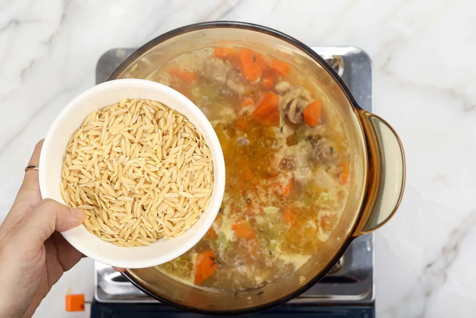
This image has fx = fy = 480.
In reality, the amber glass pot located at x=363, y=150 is 10.0 inches wide.
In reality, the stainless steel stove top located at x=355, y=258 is 11.9 inches wide.
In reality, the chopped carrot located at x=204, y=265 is 0.7 inches wide.
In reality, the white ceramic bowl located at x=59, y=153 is 5.1 inches wide.
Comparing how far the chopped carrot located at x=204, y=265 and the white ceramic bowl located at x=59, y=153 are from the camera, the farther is the chopped carrot.
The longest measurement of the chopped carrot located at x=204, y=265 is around 1.3 inches.
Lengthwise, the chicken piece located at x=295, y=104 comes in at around 1.5 inches.
